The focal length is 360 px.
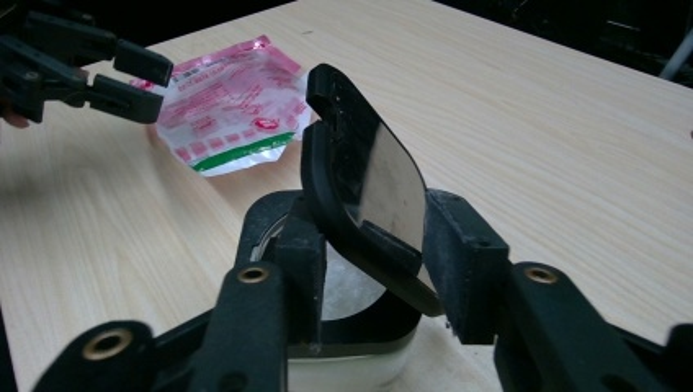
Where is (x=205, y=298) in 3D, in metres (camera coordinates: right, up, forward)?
(-0.088, -0.064, 0.222)

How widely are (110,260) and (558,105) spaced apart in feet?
1.372

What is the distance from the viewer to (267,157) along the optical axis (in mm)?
259

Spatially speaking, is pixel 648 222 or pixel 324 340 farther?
pixel 648 222

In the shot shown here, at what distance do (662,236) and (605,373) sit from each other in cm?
27.6

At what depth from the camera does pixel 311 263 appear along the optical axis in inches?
2.90

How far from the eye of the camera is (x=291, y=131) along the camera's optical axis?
0.280 meters

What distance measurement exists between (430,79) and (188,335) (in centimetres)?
38.4

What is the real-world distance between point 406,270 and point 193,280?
0.181 meters

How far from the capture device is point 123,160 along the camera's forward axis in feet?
1.021

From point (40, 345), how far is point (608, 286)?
1.132 ft

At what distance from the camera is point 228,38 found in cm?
47.4

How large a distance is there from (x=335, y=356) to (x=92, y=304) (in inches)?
7.17

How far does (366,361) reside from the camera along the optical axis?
0.138 meters

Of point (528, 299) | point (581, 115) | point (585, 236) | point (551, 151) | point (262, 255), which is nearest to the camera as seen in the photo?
point (528, 299)

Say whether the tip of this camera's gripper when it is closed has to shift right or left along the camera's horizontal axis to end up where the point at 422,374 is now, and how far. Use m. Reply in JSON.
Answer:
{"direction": "right", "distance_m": 0.032}

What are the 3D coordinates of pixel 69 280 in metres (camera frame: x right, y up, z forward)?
(-0.182, -0.056, 0.232)

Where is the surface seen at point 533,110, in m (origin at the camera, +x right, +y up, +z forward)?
(0.188, 0.086, 0.354)

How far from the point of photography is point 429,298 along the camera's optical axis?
0.107 meters

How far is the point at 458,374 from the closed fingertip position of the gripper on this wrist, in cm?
12.9

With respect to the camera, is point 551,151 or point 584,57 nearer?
point 551,151

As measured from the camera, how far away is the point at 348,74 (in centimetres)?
40.3

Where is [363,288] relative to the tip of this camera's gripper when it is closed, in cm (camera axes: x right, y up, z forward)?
(-0.3, -2.6, 1.3)

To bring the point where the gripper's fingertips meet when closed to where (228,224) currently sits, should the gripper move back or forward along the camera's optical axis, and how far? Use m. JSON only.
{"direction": "forward", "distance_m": 0.149}

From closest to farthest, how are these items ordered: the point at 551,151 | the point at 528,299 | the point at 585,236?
the point at 528,299, the point at 585,236, the point at 551,151

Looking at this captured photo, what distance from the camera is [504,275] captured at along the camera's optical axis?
7.4 centimetres

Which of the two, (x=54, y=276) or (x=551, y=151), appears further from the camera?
(x=551, y=151)
